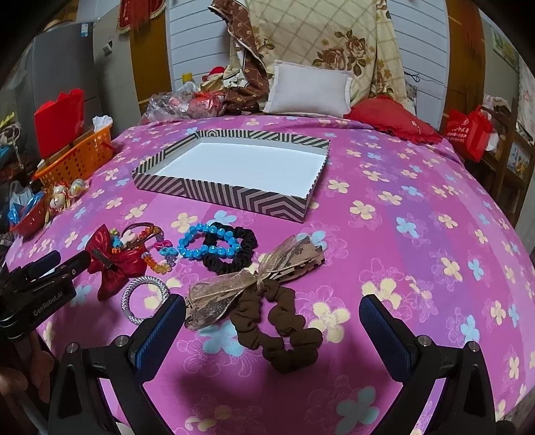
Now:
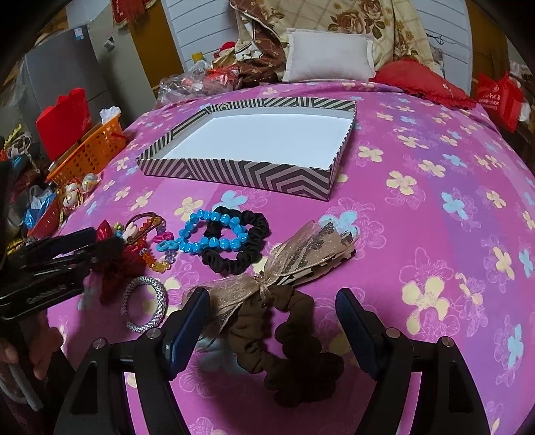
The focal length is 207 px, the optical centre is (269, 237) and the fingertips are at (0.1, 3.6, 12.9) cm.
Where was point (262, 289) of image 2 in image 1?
[259, 281]
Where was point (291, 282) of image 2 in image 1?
[278, 278]
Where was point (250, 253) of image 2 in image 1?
[243, 259]
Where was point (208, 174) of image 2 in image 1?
[202, 194]
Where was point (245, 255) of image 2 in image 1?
[239, 260]
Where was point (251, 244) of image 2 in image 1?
[244, 252]
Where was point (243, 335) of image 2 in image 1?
[245, 315]
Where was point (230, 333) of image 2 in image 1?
[234, 315]
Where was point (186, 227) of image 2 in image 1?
[185, 237]
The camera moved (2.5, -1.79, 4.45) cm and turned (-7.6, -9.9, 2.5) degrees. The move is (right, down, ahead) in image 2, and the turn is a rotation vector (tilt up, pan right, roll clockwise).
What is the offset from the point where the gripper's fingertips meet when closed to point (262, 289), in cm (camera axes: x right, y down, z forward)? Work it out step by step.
Match in image 1: (259, 281)
Lens distortion: small
Without the rotation = (259, 281) rotated by (7.6, 9.9, -2.5) degrees = (296, 253)
Shift in y = 253 − 289 = -36 px
Pixels from centre = 253 − 237 = 16 px
Depth = (focal length × move down − pixels from centre × move ahead) / shift = (207 × (-1.79) − 16 × 4.45) / (-36) = (-370.53 − 71.2) / (-36) = -441.73 / (-36) = 12.3 cm
Right of the camera = (x − centre x) × depth / focal length = (262 − 269) × 12.3 / 207 = -0.4 cm
Down from the camera = (y − centre y) × depth / focal length = (289 − 237) × 12.3 / 207 = 3.1 cm
Offset = (right, down, depth) − fingertips = (-0.4, 3.1, 12.3) − (0.1, 3.6, 12.9) = (-0.5, -0.5, -0.6) cm
Between the fingers? yes
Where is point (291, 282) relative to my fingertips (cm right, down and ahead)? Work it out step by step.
Match in image 1: (278, 278)
Lens distortion: small
Without the rotation = (278, 278) rotated by (7.6, 9.9, -2.5) degrees = (315, 249)
Shift in y = 249 − 282 = -33 px
Pixels from centre = 249 − 237 = 12 px
Depth = (focal length × move down − pixels from centre × move ahead) / shift = (207 × (-1.79) − 12 × 4.45) / (-33) = (-370.53 − 53.4) / (-33) = -423.93 / (-33) = 12.8 cm
Right of the camera = (x − centre x) × depth / focal length = (291 − 269) × 12.8 / 207 = 1.4 cm
Down from the camera = (y − centre y) × depth / focal length = (282 − 237) × 12.8 / 207 = 2.8 cm
Offset = (right, down, depth) − fingertips = (1.4, 2.8, 12.8) − (0.1, 3.6, 12.9) = (1.3, -0.8, -0.1) cm
Between the fingers? yes
